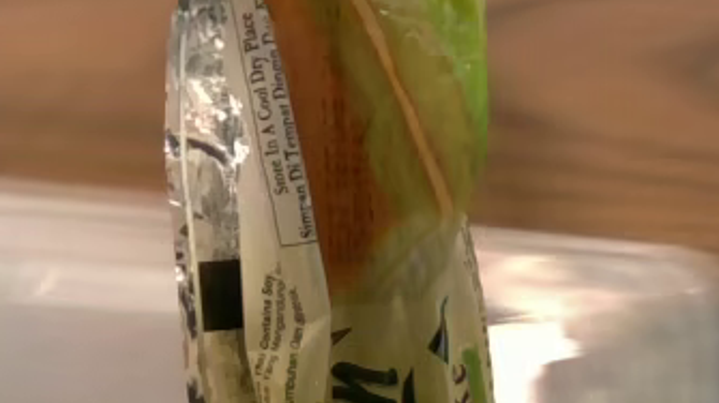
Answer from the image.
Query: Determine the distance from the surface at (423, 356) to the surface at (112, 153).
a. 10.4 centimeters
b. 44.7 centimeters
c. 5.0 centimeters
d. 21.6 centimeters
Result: d. 21.6 centimeters
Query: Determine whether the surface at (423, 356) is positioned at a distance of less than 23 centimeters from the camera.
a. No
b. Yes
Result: b. Yes
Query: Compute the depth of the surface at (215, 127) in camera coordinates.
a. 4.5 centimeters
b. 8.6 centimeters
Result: b. 8.6 centimeters
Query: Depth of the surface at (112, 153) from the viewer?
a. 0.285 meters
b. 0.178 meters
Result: a. 0.285 meters
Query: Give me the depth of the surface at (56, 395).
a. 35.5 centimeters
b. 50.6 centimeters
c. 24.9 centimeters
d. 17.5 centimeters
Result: c. 24.9 centimeters
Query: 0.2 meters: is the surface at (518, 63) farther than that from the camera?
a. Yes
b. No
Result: a. Yes
